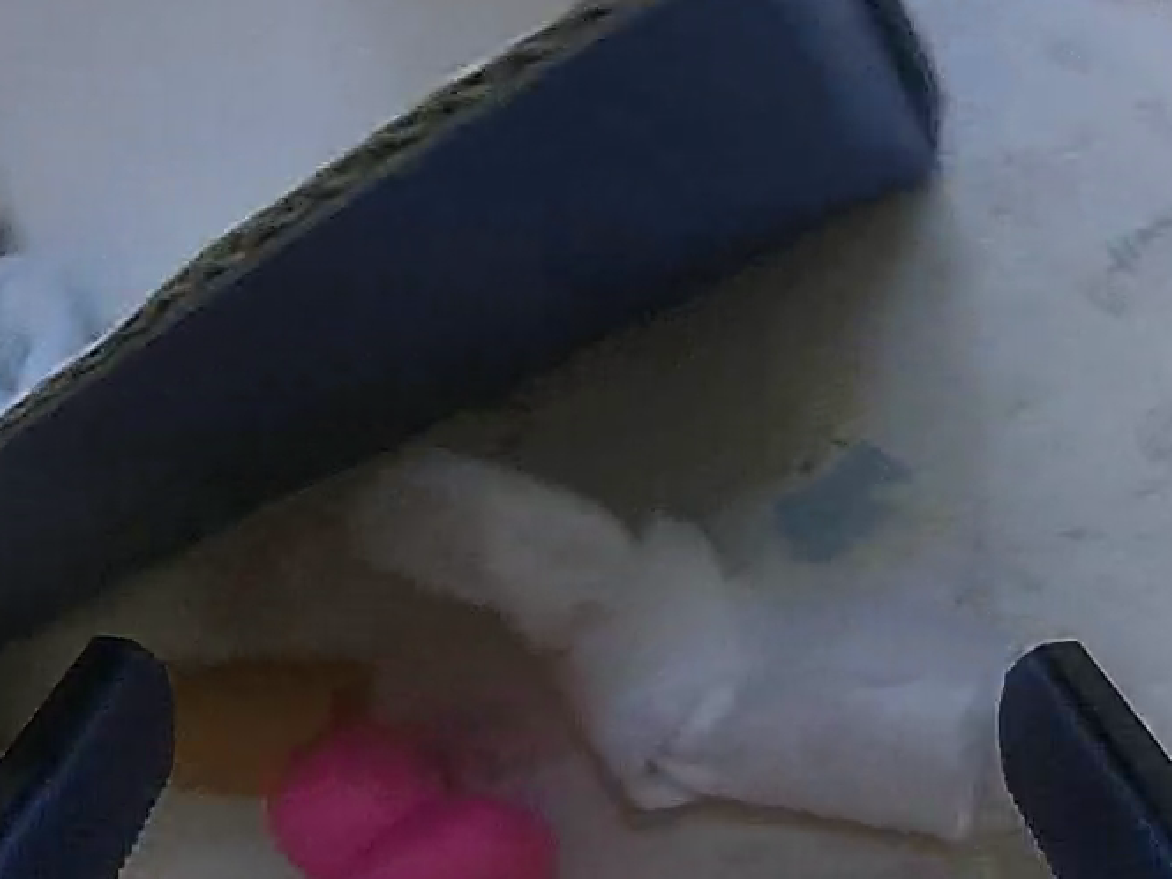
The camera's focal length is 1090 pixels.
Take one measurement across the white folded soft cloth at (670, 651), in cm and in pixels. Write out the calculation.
Actual size ≈ 4.0 cm
Edge pixels: (627, 802), (704, 534)
Apparent size = √((704 − 627)² + (802 − 534)²) = 279 px
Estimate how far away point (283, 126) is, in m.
0.198
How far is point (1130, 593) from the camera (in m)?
0.125
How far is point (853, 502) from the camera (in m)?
0.146
